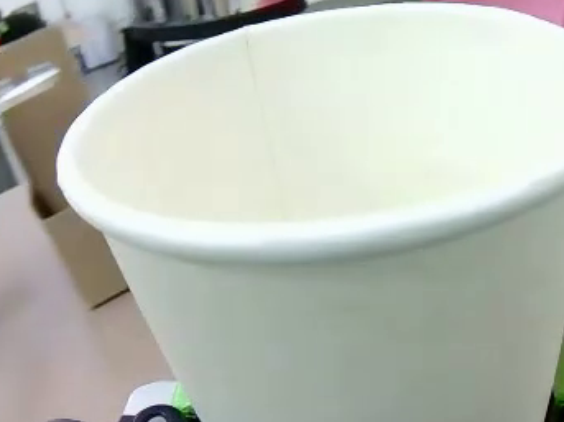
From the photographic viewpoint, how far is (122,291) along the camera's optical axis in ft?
1.696

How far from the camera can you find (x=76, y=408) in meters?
0.399

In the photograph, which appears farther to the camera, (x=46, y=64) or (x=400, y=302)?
(x=46, y=64)

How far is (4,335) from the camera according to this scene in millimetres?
502

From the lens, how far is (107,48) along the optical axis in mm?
5995

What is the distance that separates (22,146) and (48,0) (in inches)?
241.99

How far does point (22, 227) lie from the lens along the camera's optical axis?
2.292 feet

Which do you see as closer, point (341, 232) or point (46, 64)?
point (341, 232)

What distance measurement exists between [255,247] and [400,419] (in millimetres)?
35

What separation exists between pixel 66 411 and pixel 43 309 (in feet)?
0.500

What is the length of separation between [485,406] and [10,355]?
48.0 cm

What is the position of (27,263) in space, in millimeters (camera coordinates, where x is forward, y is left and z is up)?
(611, 277, -59)

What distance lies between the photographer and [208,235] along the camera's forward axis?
6.4cm

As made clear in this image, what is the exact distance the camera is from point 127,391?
40.2cm

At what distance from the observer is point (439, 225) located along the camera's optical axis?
2.35 inches

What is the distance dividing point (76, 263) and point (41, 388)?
4.37 inches

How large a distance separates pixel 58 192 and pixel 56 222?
0.099 meters

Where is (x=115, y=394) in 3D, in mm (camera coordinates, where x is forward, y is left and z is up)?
(402, 119, -130)

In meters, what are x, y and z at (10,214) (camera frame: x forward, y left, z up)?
(0.742, 0.360, -0.008)

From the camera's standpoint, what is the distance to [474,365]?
0.246 ft
